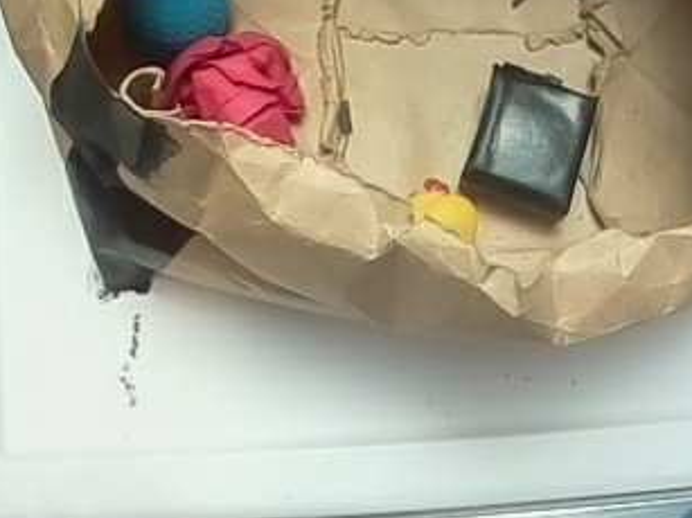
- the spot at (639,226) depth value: 295mm
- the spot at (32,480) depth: 293mm
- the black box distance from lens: 278mm
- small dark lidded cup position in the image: small dark lidded cup not found
